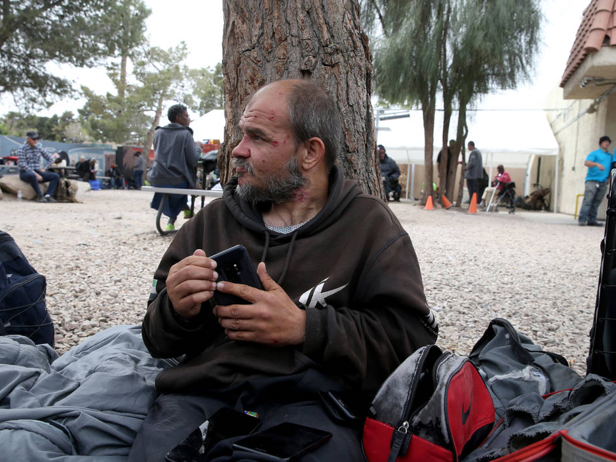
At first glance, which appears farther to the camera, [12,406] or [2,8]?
[2,8]

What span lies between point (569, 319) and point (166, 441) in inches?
136

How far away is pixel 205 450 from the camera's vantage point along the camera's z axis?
50.1 inches

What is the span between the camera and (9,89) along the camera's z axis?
1750 cm

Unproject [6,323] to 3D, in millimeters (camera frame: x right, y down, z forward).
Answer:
(-1537, 470, 2476)

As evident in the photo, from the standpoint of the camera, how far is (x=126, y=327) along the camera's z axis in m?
2.53

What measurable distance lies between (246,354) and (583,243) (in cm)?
815

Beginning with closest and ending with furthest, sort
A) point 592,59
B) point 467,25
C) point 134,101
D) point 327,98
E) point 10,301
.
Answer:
1. point 327,98
2. point 10,301
3. point 592,59
4. point 467,25
5. point 134,101

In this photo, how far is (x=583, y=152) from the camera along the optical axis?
16328 mm

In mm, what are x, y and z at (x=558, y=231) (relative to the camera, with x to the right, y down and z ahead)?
(5088, 20, 10108)

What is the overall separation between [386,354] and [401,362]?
0.11 meters

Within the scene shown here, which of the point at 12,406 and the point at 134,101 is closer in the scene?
the point at 12,406

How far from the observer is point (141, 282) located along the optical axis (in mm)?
4519

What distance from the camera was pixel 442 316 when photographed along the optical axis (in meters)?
3.82

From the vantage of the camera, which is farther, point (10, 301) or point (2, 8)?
point (2, 8)

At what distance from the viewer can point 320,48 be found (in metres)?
2.62

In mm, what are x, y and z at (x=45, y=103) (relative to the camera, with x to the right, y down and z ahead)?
(-10151, -4908, 18765)

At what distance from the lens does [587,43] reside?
10312mm

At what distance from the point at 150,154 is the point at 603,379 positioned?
31.8 meters

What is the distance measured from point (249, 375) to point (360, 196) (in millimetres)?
746

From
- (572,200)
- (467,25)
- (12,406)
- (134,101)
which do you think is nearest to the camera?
(12,406)

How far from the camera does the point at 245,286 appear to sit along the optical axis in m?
1.42

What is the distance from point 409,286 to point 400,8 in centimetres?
1391
